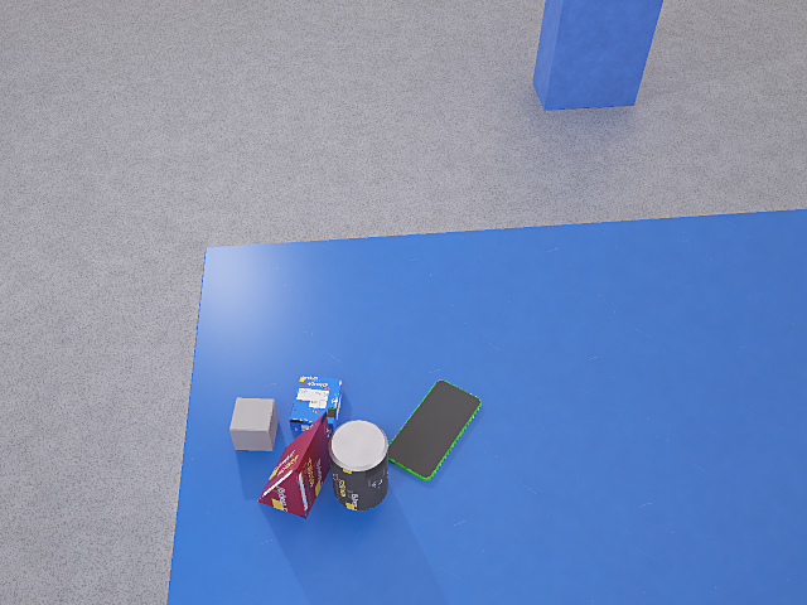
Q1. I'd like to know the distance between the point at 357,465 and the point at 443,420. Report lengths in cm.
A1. 20

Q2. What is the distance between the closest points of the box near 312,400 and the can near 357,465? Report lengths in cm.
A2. 6

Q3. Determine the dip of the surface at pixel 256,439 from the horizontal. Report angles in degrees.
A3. 90

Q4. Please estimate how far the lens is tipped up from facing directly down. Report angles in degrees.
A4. 43

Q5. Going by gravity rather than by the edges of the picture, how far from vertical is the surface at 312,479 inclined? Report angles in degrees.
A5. 0

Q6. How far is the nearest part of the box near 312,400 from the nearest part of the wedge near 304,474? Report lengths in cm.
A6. 3

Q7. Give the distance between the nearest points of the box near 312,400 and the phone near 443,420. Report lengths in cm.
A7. 8

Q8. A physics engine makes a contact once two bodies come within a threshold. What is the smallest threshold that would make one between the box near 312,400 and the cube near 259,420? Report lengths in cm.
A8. 2

